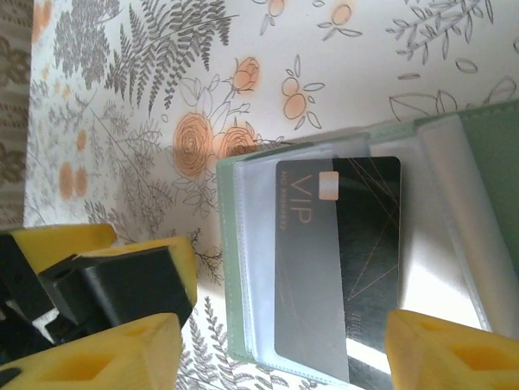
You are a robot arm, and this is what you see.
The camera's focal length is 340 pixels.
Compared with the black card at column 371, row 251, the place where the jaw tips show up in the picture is lower.
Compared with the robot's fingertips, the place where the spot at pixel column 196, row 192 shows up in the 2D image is higher.
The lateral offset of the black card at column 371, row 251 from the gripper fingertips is 1.3 inches to the right.
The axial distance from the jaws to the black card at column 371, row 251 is 1.3 inches.
